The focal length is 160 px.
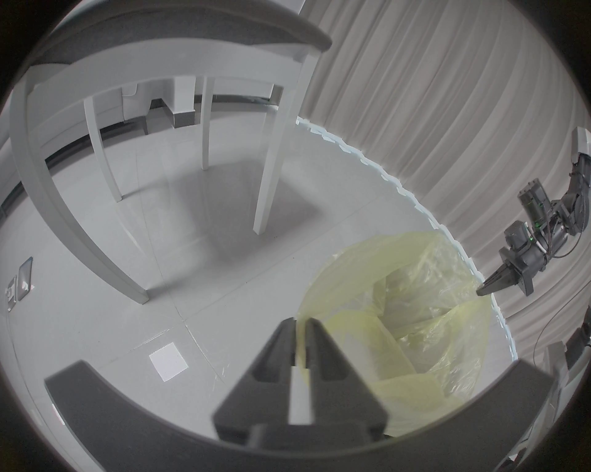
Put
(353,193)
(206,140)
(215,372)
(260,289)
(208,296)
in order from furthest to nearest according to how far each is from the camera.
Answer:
(353,193), (206,140), (260,289), (208,296), (215,372)

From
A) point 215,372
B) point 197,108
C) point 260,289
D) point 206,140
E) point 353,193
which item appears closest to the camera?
point 215,372

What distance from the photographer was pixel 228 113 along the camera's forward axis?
1.06 m

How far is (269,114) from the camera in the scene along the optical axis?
4.433 feet

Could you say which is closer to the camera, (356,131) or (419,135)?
(419,135)

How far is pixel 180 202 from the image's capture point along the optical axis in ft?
1.38

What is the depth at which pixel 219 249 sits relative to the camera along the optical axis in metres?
0.38

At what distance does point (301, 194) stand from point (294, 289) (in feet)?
1.26

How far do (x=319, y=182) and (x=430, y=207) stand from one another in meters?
0.98

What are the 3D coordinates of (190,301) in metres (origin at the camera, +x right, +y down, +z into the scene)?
(-0.225, 0.139, 0.283)

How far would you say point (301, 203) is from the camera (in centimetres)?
58.5

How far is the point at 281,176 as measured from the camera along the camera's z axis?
65.7 centimetres

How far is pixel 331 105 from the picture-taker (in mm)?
1233

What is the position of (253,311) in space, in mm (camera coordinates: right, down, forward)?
(-93, 161, 318)

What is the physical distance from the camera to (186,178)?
0.48 meters

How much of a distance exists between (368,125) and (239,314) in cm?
155.2

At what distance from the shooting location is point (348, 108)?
1141mm

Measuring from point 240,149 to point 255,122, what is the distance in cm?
57.0

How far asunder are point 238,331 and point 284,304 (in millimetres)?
117

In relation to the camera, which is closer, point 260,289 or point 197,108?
point 260,289

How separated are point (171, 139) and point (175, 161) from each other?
264 millimetres

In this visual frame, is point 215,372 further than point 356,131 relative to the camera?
No

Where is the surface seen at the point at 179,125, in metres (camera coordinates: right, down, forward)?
(-0.712, -0.675, 0.705)
